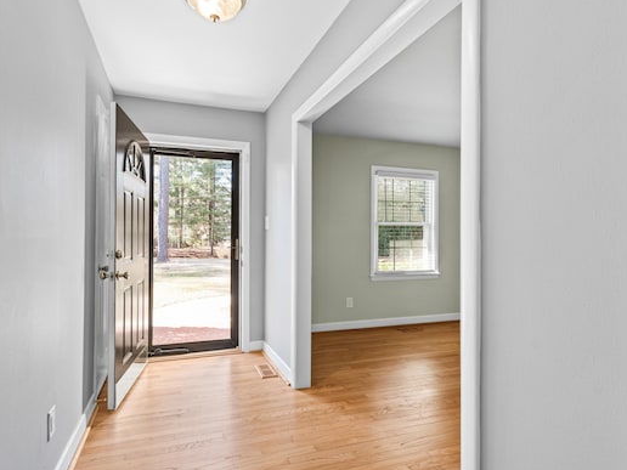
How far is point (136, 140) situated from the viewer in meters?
2.85

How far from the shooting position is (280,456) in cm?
200

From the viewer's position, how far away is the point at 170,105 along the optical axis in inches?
136

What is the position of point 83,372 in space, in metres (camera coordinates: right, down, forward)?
(-1.47, 0.88, 2.19)

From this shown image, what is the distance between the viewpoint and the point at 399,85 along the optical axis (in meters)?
3.12

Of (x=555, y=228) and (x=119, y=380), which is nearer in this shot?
(x=555, y=228)

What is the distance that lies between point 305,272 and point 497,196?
1965 millimetres

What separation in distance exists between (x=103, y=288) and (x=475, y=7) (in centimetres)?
291

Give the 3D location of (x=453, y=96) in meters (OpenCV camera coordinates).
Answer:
(1.31, -1.30, 3.39)

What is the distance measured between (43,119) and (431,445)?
268cm

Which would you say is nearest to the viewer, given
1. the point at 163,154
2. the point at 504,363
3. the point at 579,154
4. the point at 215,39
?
the point at 579,154

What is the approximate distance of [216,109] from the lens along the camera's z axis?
3.64m

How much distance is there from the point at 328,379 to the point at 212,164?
2.46 meters

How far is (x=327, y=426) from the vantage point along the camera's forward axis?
2315 millimetres

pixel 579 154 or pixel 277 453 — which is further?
pixel 277 453

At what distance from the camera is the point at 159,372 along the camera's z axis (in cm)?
311

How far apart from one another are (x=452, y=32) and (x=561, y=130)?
1781 mm

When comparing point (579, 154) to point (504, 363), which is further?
point (504, 363)

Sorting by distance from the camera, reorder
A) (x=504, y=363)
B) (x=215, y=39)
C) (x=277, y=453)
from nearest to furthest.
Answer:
(x=504, y=363), (x=277, y=453), (x=215, y=39)

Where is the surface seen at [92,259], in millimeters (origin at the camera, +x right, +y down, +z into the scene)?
(-1574, 172, 2430)

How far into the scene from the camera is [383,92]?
3.28 metres

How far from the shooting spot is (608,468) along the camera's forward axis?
2.75ft

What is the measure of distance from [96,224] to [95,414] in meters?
1.32
